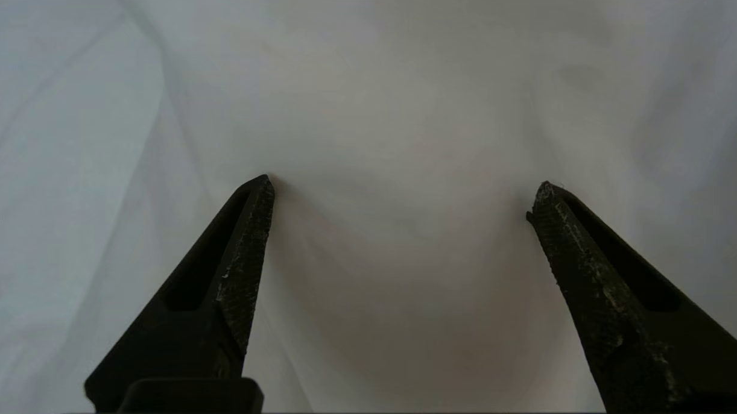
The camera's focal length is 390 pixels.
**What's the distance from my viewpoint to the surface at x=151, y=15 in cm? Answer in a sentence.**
In this image, the depth of the surface at x=151, y=15 is roughly 14 cm.

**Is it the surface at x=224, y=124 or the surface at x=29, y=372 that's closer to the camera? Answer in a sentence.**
Out of the surface at x=224, y=124 and the surface at x=29, y=372, closest to the camera is the surface at x=224, y=124.

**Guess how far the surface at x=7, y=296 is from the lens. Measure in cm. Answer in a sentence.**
From where the picture was taken, the surface at x=7, y=296 is about 16 cm away.

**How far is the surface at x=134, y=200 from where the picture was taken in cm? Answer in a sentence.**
The depth of the surface at x=134, y=200 is 15 cm.

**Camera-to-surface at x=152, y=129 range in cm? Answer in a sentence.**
From the viewpoint of this photo, the surface at x=152, y=129 is 14 cm away.

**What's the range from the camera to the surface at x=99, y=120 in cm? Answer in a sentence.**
The distance from the camera to the surface at x=99, y=120 is 15 cm.

